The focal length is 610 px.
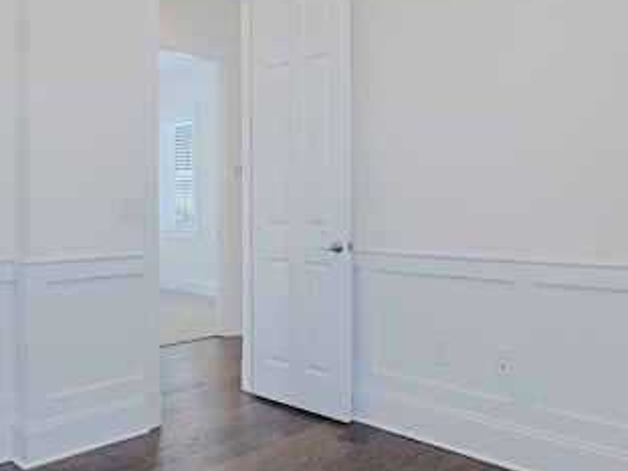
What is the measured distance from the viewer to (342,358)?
3.20 meters

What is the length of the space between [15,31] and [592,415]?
9.59ft

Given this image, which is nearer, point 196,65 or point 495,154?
point 495,154

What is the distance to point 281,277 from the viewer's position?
11.3 feet

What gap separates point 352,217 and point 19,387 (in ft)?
5.90

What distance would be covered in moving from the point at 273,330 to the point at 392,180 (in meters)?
1.11

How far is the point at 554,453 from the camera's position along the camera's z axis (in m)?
2.64

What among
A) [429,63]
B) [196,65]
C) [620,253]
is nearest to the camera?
[620,253]

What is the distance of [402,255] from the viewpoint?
121 inches

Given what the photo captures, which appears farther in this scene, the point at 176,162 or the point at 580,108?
the point at 176,162

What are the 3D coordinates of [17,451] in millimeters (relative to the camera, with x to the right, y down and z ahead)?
(-1326, 958, 2625)

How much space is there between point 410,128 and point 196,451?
1.85m

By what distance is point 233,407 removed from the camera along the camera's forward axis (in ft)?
11.2

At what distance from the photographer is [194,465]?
265 cm

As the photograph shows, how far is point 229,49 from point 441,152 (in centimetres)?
276

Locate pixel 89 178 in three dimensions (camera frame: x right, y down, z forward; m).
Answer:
(-1.06, -0.27, 2.74)

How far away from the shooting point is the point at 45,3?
254 centimetres

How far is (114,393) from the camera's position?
2890mm

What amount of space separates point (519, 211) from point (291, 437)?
1.50 metres

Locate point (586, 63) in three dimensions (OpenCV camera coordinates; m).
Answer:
(1.07, -0.69, 2.51)

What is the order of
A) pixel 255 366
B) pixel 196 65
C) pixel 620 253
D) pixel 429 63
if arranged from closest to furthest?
pixel 620 253 → pixel 429 63 → pixel 255 366 → pixel 196 65

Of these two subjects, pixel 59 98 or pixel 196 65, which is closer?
pixel 59 98

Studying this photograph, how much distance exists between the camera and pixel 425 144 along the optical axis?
2.99 m
